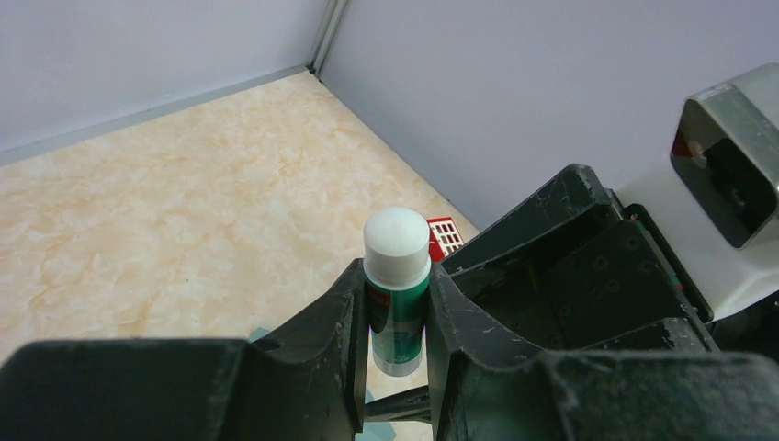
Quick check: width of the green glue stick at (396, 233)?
1.7 cm.
